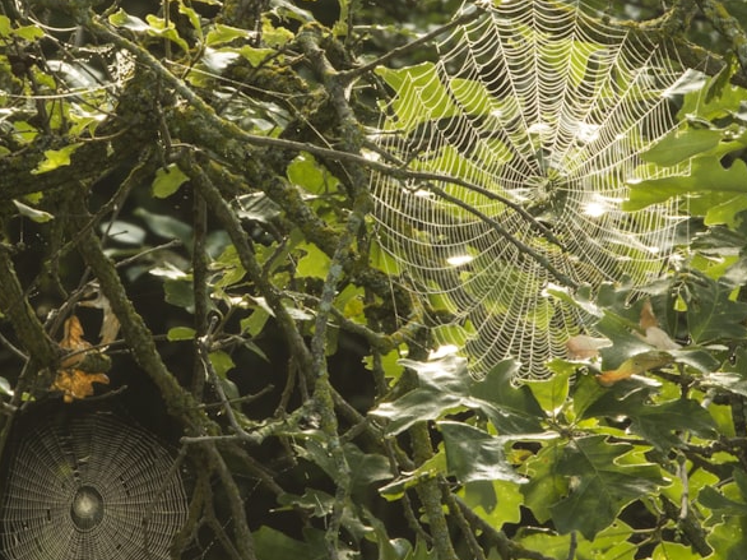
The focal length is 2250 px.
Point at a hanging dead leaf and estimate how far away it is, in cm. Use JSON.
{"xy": [78, 364], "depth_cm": 190.4}
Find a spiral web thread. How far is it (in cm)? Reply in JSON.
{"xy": [523, 174], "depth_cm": 176.8}
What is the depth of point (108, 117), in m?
1.578
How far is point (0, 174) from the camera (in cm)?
161.1
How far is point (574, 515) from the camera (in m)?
1.337
